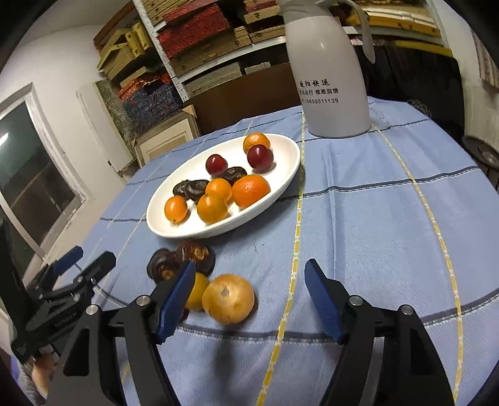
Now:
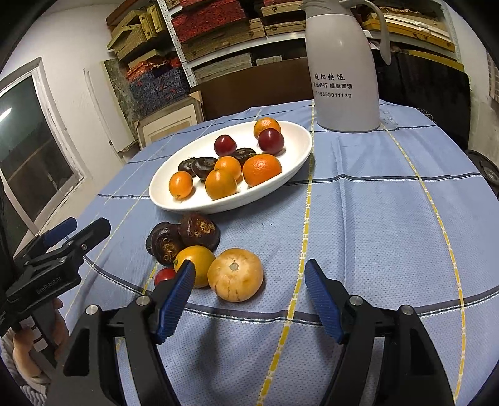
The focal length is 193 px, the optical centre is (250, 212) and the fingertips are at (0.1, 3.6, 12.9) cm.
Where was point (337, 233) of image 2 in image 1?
[327, 250]
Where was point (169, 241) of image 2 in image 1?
[167, 268]
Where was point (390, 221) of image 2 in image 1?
[383, 233]
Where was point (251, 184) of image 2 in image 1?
[241, 207]
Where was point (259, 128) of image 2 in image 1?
[247, 145]
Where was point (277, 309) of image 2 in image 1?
[269, 329]
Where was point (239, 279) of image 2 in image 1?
[230, 304]
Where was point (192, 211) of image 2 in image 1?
[186, 238]
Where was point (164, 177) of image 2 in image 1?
[160, 201]
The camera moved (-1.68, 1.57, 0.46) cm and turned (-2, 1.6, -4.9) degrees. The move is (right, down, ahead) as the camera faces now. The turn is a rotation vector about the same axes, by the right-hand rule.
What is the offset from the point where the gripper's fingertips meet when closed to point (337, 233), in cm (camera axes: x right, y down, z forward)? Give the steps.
Match in image 1: (327, 250)
Lens distortion: too large to triangulate
Estimated depth: about 16.4 cm
Right of the camera: about 8.0 cm
Down from the camera: about 1.9 cm
Offset = (right, down, depth) - fingertips = (8.0, 1.9, 16.4) - (0.1, 3.6, 12.9) = (7.9, -1.7, 3.5) cm
Would closing now pinch that exact spot? no
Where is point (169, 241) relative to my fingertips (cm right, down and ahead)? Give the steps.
Match in image 1: (167, 268)
Lens distortion: too large to triangulate
Estimated depth: about 17.5 cm
Right of the camera: about -8.0 cm
Down from the camera: about 2.8 cm
Offset = (right, down, depth) - fingertips = (-8.0, 2.8, 17.5) - (0.1, 3.6, 12.9) = (-8.1, -0.8, 4.6) cm
Would closing now pinch that exact spot? no
